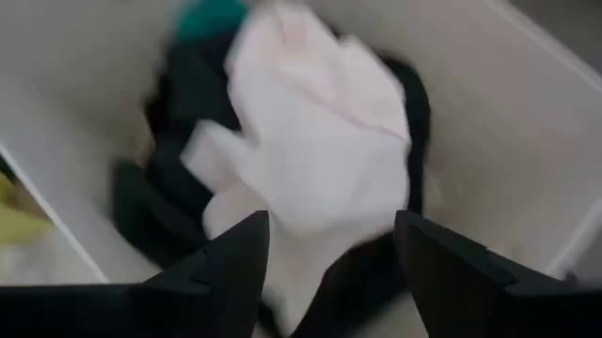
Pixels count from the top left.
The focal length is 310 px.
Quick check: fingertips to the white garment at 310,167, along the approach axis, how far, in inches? About 3.4 inches
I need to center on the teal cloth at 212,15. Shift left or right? Left
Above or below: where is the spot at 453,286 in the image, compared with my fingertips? Below
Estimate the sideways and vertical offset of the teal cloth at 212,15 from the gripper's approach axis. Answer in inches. Left 3.9 inches, then up 3.7 inches
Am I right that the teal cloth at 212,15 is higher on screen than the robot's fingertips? Yes
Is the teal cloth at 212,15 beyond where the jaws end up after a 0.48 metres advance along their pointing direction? No
